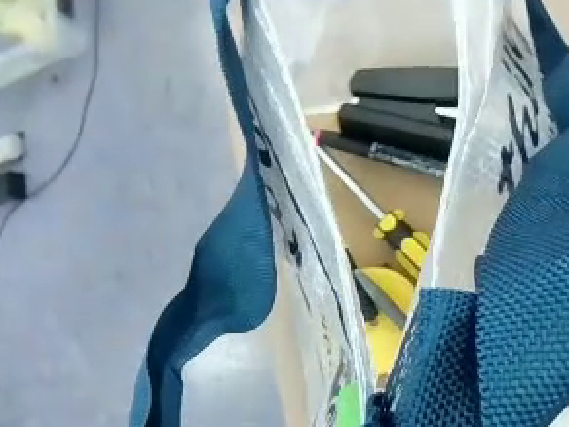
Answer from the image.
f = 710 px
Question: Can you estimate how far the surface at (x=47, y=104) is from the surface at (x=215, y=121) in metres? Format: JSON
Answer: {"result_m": 0.48}

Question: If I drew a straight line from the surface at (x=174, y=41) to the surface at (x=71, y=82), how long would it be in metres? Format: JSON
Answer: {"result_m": 0.30}

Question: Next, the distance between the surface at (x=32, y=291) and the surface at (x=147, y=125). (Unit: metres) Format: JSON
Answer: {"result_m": 0.50}

